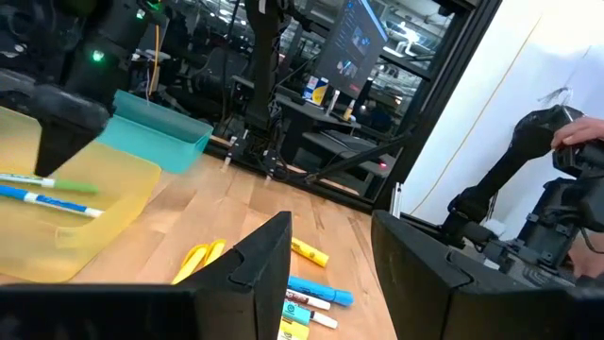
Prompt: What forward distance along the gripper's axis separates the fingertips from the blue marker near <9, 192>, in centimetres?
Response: Around 21.1 centimetres to go.

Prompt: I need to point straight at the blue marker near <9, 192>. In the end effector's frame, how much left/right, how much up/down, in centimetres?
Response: The in-plane displacement from the gripper axis to the blue marker near <9, 192> amounts to 33.9 centimetres to the left and 8.0 centimetres down.

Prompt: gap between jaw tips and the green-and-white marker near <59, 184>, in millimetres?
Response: The green-and-white marker near <59, 184> is 421 millimetres away.

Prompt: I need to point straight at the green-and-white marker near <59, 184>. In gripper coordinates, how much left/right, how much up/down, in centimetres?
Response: Move the gripper 32.1 centimetres to the left and 8.9 centimetres down.

